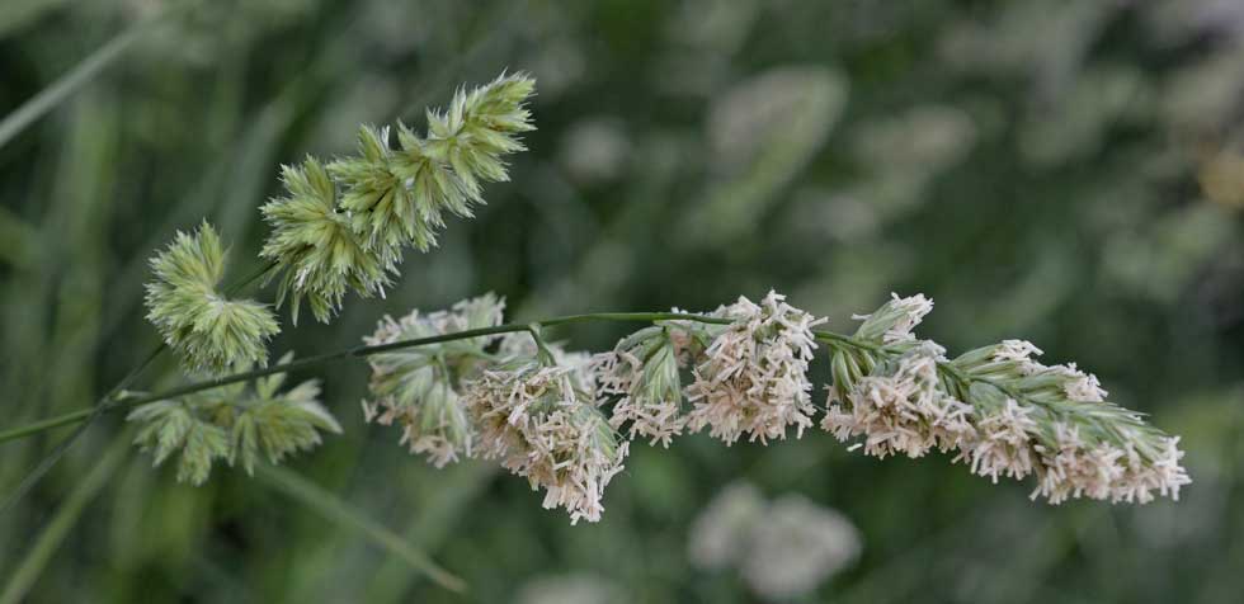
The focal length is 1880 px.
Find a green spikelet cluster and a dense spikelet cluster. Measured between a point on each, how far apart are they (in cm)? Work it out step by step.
Green spikelet cluster: pixel (390, 196), depth ≈ 14.1 cm
Dense spikelet cluster: pixel (757, 400), depth ≈ 14.3 cm
Gap in the image plane ≈ 3.2 cm
Depth gap = 14.3 - 14.1 = 0.2 cm
Straight-line distance = √(gap in the image plane² + depth gap²) = √(3.2² + 0.2²) = 3.2 cm
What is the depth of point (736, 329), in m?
0.144
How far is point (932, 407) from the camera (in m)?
0.140
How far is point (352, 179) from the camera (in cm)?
14.2
